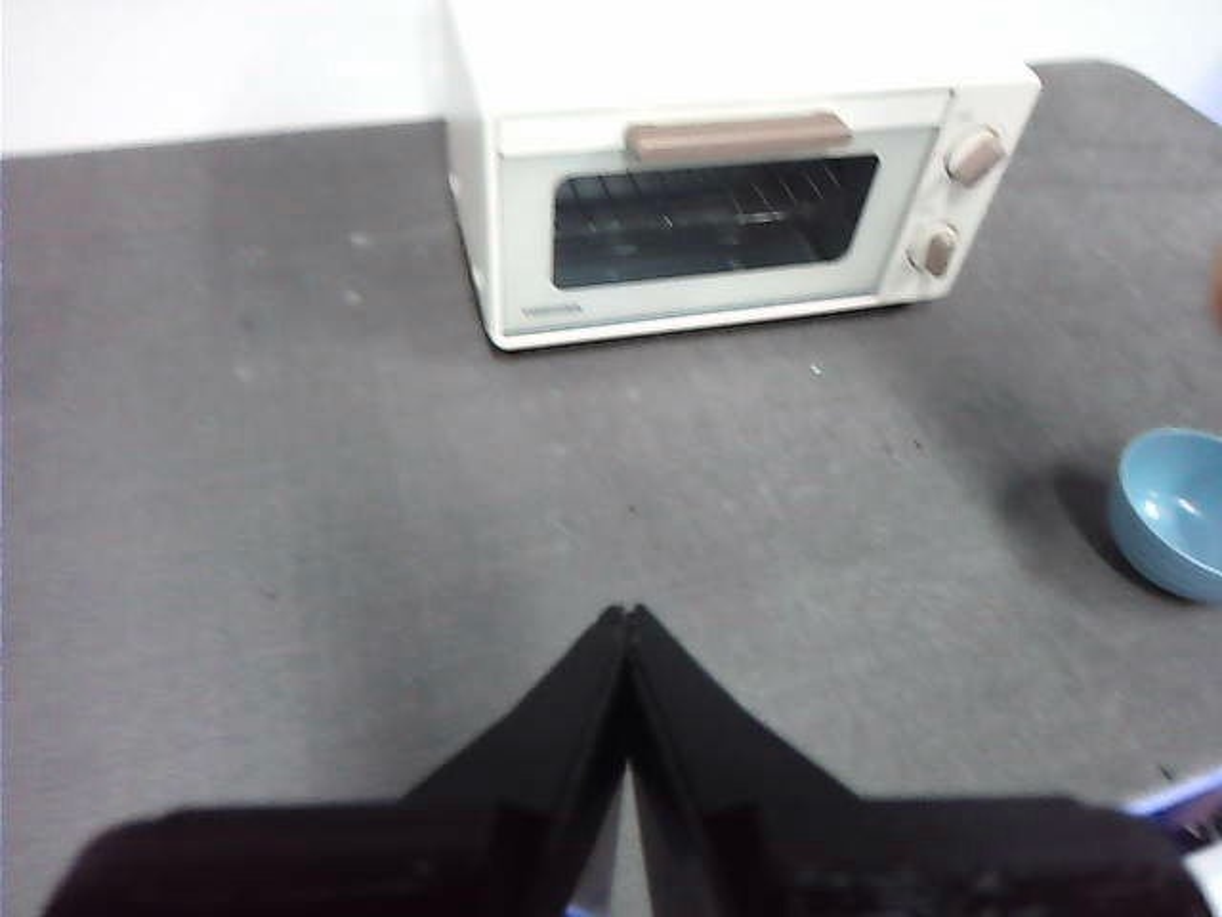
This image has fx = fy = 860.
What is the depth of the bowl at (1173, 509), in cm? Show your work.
True size ≈ 10.7 cm
Edges: (1164, 428), (1164, 591)
Size in the image = 591 - 428 = 163 px
Depth = focal length * true size / size in the image = 860 * 10.7 / 163 = 56.5 cm
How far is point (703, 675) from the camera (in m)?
0.106
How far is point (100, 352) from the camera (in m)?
0.603
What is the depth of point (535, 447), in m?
0.580
